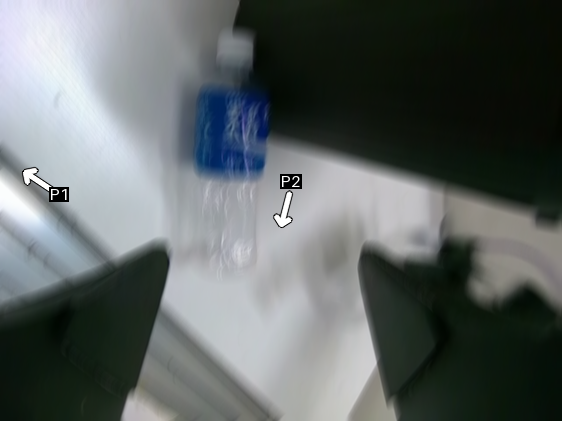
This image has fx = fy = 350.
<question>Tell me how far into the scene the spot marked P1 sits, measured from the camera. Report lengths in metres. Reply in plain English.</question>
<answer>Its depth is about 0.230 m.</answer>
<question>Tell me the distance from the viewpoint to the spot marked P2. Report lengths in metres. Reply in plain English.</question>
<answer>Around 0.444 m.</answer>
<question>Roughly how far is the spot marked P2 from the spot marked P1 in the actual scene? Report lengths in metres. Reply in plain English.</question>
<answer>About 0.281 m, straight-line.</answer>
